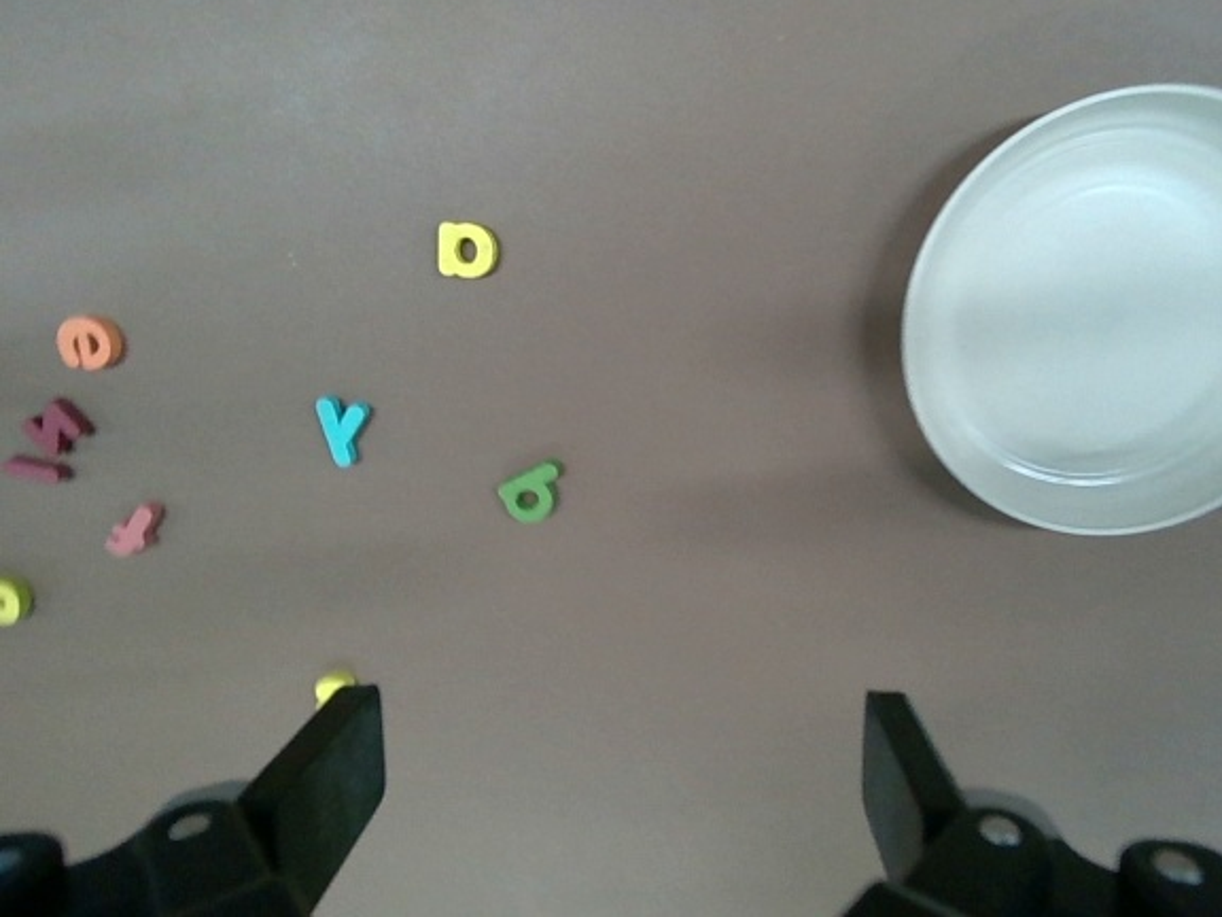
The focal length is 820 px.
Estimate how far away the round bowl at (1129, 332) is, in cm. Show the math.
True size ≈ 19.7 cm
Opposite edges: (1129, 90), (1129, 531)
Apparent size = 531 − 90 = 441 px
Distance from the camera = focal length × true size / apparent size = 820 × 19.7 / 441 = 36.6 cm
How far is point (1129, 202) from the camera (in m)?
0.360
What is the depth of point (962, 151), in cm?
36.0
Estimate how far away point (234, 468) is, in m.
0.412
